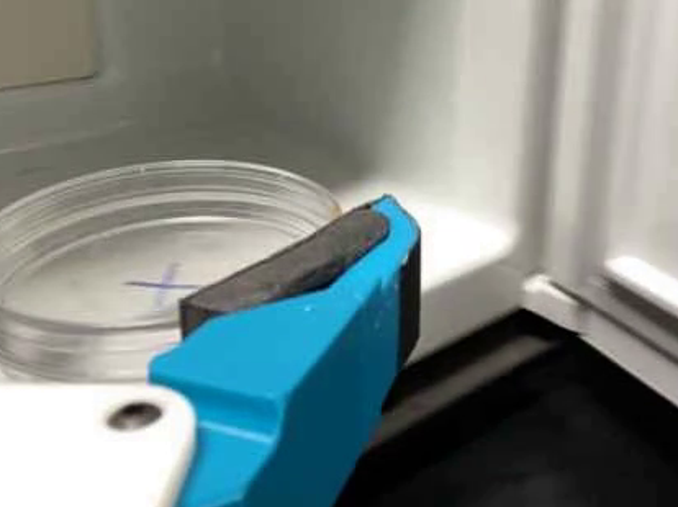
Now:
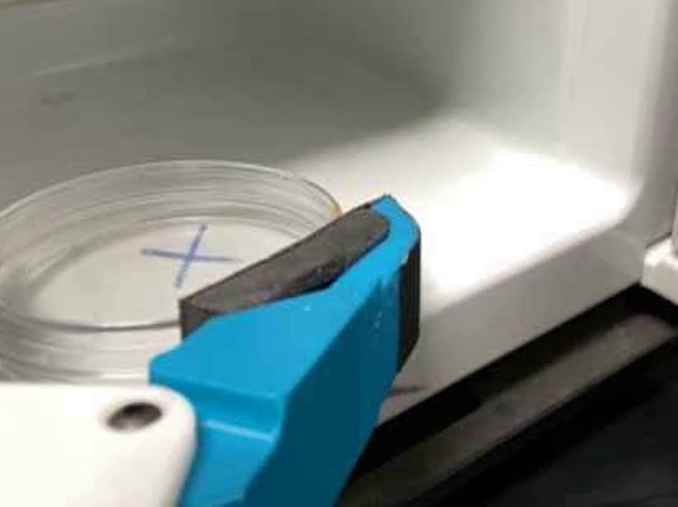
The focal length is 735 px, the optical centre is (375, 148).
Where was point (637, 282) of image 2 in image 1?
[520, 306]
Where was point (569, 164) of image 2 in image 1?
[467, 215]
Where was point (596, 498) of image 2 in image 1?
[491, 475]
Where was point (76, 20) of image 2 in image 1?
[54, 103]
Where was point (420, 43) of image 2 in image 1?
[350, 122]
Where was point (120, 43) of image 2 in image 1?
[91, 122]
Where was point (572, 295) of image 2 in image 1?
[469, 314]
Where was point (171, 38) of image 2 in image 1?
[136, 118]
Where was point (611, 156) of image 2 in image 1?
[496, 206]
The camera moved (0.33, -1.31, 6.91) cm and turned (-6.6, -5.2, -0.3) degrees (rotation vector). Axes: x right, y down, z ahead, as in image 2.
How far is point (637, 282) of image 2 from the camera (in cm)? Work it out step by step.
Same point in image 1: (520, 306)
Lens distortion: small
Without the rotation = (520, 306) rotated by (6.6, 5.2, 0.3) degrees = (587, 223)
Parallax in y = 223 - 282 = -59 px
Pixels from centre = 223 - 148 = 75 px
Depth = (focal length * move down - pixels from centre * move ahead) / parallax = (735 * (-1.31) - 75 * 6.91) / (-59) = (-962.85 - 518.25) / (-59) = -1481.1 / (-59) = 25.1 cm
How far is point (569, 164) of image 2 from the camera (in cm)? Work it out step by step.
Same point in image 1: (467, 215)
Lens distortion: small
Without the rotation = (467, 215) rotated by (6.6, 5.2, 0.3) degrees = (535, 131)
Parallax in x = 535 - 569 = -34 px
Pixels from centre = 535 - 375 = 160 px
Depth = (focal length * move right - pixels from centre * move ahead) / parallax = (735 * 0.33 - 160 * 6.91) / (-34) = (242.55 - 1105.6) / (-34) = -863.05 / (-34) = 25.4 cm
